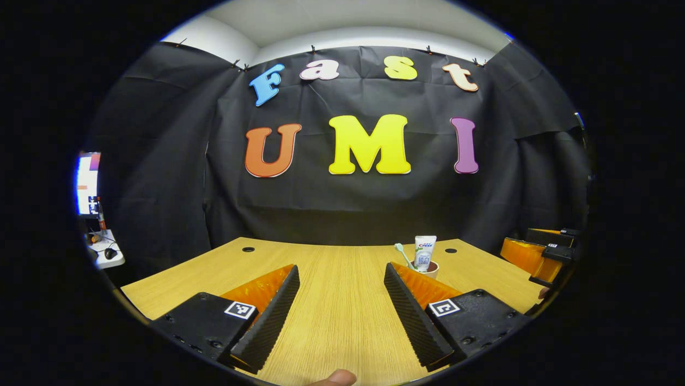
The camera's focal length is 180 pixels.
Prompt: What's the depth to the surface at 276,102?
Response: It's roughly 78.5 centimetres from the lens.

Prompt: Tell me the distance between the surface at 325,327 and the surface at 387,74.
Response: Roughly 118.8 centimetres in a straight line.

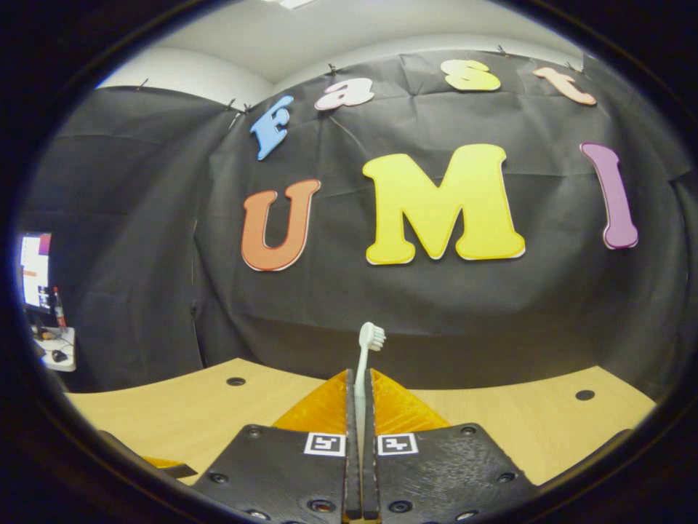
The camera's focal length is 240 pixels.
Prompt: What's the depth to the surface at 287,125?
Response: It's roughly 78.4 centimetres from the lens.

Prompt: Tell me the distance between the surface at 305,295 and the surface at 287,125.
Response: Roughly 77.2 centimetres in a straight line.

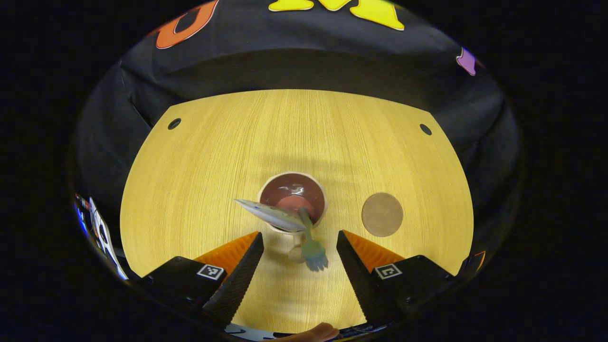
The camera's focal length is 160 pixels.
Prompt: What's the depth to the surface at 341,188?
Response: It's roughly 27.3 centimetres from the lens.

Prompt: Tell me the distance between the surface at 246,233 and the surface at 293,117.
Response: Roughly 31.6 centimetres in a straight line.

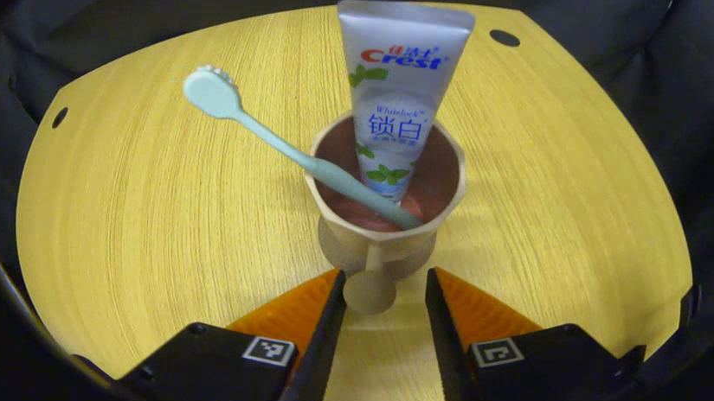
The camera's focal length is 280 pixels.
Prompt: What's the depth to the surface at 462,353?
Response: It's roughly 7.3 centimetres from the lens.

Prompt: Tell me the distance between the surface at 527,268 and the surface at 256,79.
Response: Roughly 35.7 centimetres in a straight line.

